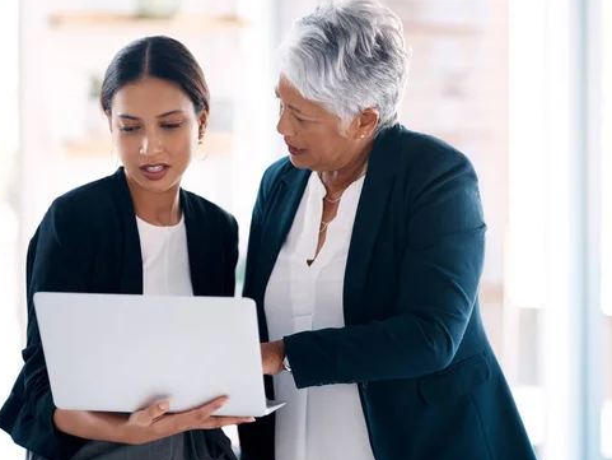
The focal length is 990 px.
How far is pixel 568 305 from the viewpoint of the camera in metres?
3.37

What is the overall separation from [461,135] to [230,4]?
1.29m

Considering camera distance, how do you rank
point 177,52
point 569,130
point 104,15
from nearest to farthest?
1. point 177,52
2. point 569,130
3. point 104,15

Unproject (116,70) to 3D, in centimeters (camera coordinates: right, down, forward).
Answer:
(-35, -29, 180)

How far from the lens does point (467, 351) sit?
5.89 ft

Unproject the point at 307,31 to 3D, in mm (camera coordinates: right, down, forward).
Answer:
(2, -351, 1744)

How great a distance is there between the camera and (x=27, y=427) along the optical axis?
1732 millimetres

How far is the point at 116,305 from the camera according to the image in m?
1.51

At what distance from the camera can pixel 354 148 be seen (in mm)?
1848

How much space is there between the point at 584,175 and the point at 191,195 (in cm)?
185

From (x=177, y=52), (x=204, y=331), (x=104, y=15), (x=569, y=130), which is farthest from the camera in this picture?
(x=104, y=15)

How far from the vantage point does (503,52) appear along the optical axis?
3533 mm

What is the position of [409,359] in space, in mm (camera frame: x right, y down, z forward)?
(175, 220, 1672)

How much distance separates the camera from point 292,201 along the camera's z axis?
6.33ft

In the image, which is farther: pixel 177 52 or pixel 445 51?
pixel 445 51

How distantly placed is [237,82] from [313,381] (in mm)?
2689

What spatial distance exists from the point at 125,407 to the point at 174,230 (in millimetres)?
382

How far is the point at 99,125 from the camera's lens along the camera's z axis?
4052mm

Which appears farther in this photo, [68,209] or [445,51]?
[445,51]

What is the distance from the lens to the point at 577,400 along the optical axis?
3.41m

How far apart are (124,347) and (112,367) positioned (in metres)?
0.05

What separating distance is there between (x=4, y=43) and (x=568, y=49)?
2.31 meters

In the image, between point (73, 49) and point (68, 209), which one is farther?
point (73, 49)
